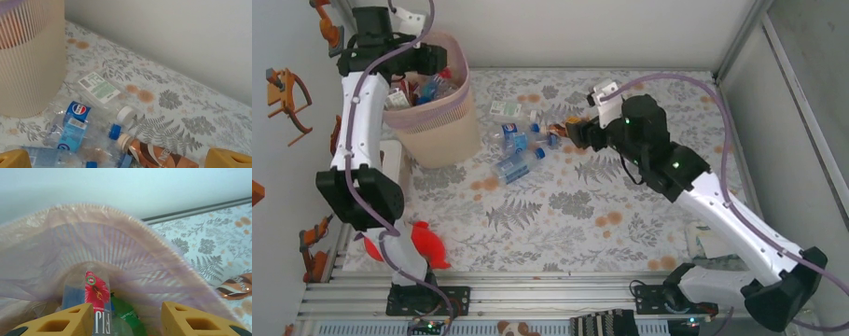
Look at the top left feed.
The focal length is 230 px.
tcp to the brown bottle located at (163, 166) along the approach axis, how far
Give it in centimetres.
21.7 cm
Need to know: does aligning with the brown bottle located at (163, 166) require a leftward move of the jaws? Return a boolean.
false
